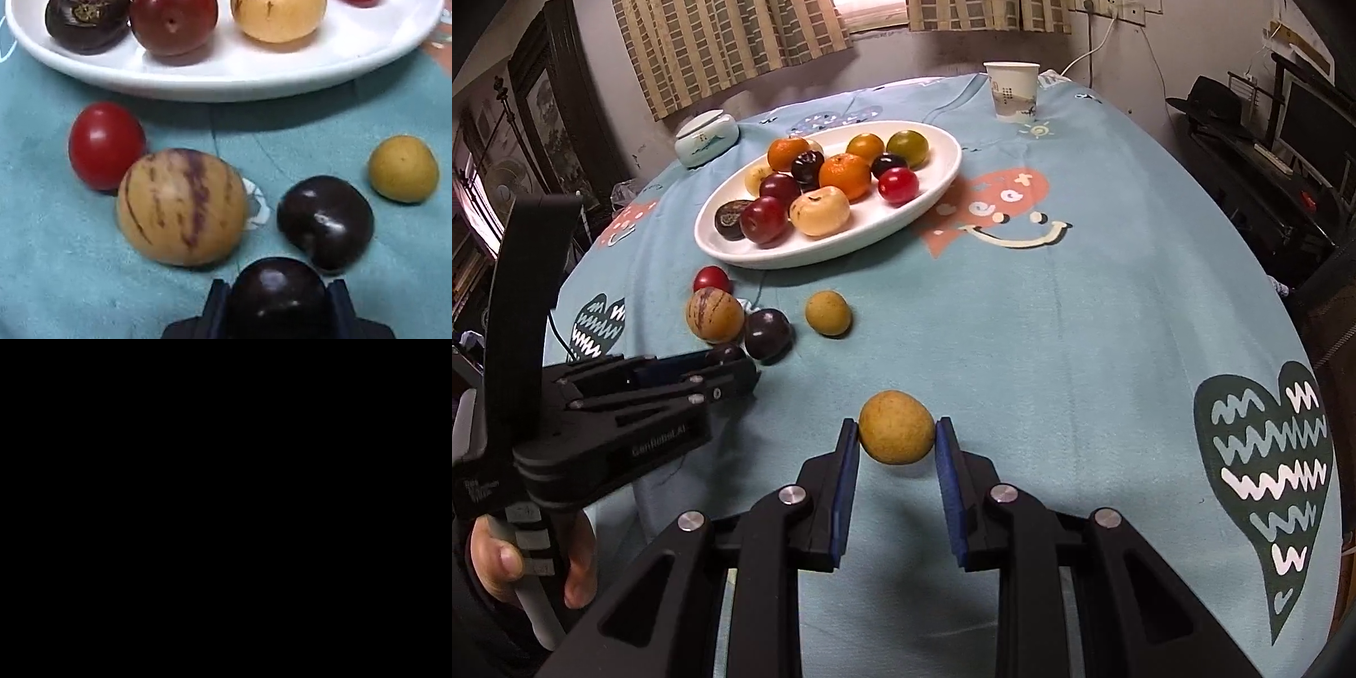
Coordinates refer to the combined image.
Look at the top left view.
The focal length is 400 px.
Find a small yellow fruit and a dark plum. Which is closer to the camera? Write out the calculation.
Small yellow fruit: pixel (403, 168), depth: about 13.8 cm
Dark plum: pixel (277, 312), depth: about 10.8 cm
Comparison: 10.8 < 13.8
Closer to the camera: dark plum
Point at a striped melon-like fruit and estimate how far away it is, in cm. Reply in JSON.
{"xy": [181, 207], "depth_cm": 11.0}
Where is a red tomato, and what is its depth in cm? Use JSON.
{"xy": [105, 154], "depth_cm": 13.2}
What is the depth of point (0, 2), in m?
0.214
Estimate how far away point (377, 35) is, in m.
0.197
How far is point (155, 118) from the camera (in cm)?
16.5
